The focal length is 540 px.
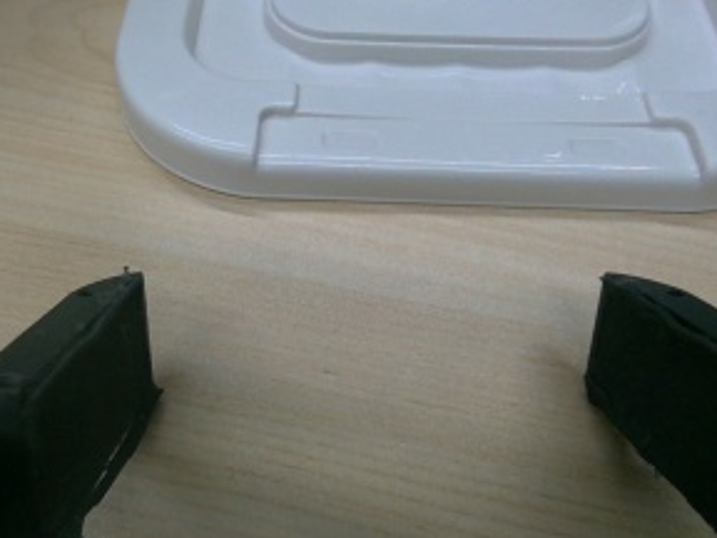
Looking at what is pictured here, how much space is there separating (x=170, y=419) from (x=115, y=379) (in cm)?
2.8

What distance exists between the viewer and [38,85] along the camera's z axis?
13.4 cm

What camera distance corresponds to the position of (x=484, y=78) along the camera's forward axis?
0.439ft

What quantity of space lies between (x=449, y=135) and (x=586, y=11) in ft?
0.184

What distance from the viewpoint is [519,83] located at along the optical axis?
13.4 cm

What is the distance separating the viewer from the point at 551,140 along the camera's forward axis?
0.386ft

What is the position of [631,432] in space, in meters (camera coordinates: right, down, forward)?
(0.040, 0.024, 0.082)

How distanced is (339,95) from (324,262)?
39 mm

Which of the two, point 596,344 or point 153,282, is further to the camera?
point 153,282

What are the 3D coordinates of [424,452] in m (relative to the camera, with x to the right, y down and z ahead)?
(0.011, 0.032, 0.097)

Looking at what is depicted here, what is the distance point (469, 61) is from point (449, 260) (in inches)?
2.08

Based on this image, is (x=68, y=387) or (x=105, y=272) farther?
(x=105, y=272)

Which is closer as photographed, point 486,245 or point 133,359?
point 133,359

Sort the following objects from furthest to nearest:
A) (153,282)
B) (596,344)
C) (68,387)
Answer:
(153,282), (596,344), (68,387)

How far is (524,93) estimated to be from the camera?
0.133 m

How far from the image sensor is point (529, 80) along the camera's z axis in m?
0.134

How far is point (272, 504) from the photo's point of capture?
9.1cm

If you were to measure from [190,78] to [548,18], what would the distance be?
89 millimetres

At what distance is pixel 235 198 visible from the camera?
0.120 metres

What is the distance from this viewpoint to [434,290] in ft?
0.367

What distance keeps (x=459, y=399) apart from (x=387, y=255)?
33mm

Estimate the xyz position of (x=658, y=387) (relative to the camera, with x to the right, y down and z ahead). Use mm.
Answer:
(41, 16, 77)

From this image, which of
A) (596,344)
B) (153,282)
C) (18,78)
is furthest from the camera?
(18,78)
